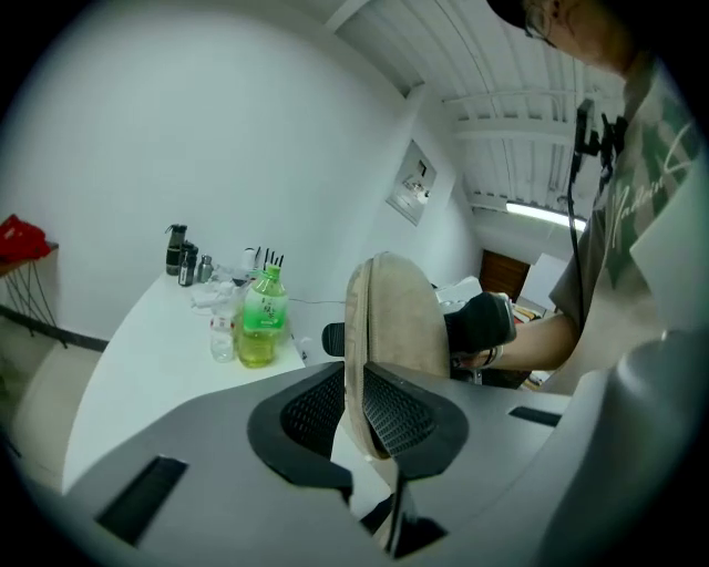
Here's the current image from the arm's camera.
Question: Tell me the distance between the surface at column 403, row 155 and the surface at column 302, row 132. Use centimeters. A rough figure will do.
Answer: The surface at column 403, row 155 and the surface at column 302, row 132 are 73 centimeters apart.

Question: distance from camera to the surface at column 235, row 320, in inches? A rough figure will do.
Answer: The estimated depth of the surface at column 235, row 320 from the camera is 15 inches.

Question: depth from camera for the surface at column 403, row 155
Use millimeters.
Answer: The depth of the surface at column 403, row 155 is 1058 millimeters.

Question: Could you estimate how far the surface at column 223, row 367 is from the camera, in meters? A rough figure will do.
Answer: Relative to the camera, the surface at column 223, row 367 sits at a depth of 0.36 meters.

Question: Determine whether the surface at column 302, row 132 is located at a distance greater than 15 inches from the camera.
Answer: yep

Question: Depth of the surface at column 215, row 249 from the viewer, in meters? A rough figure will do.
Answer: In camera coordinates, the surface at column 215, row 249 has a depth of 0.81 meters.

